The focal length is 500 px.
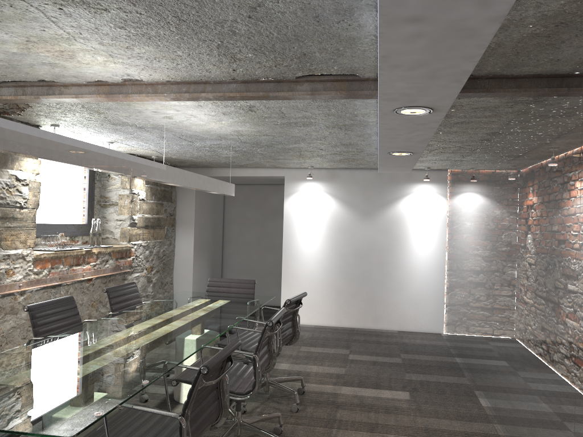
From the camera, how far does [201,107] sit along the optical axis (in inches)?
133

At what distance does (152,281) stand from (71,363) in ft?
14.0

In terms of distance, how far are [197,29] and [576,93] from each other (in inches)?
67.8

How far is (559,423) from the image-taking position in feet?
7.92

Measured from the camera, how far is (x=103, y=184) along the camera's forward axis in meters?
5.96

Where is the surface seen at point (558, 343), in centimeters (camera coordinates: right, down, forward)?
(130, 61, 245)

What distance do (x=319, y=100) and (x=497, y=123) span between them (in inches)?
55.3

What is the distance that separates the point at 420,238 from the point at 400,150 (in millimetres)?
2792

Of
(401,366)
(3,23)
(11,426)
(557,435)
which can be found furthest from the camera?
(401,366)

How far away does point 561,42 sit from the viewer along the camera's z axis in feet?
6.64

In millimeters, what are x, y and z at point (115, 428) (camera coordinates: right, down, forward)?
(-775, 922, 2219)

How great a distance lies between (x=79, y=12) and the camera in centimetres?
187

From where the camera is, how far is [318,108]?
3309 mm

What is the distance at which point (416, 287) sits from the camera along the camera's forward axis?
21.9 feet

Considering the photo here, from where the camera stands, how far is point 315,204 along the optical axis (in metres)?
6.92

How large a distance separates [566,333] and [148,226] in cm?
510

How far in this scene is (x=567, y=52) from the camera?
2.13 metres

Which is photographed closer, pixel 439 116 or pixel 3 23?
pixel 3 23

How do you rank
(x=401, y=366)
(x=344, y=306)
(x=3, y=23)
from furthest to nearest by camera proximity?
(x=344, y=306)
(x=401, y=366)
(x=3, y=23)

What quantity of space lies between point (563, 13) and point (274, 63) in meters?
1.21

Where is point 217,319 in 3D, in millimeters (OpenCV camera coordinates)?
(-514, 700, 3496)

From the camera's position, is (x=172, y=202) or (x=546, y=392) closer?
(x=546, y=392)

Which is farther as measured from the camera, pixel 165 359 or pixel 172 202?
pixel 172 202
